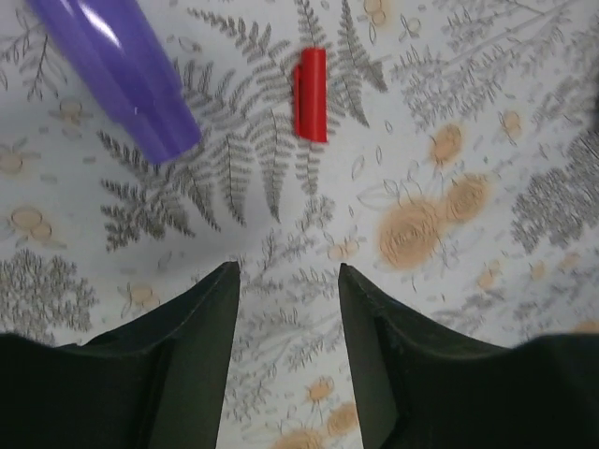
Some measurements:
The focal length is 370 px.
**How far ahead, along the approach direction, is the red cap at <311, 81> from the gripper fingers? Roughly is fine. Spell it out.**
seven centimetres

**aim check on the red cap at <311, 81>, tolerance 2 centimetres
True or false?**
false

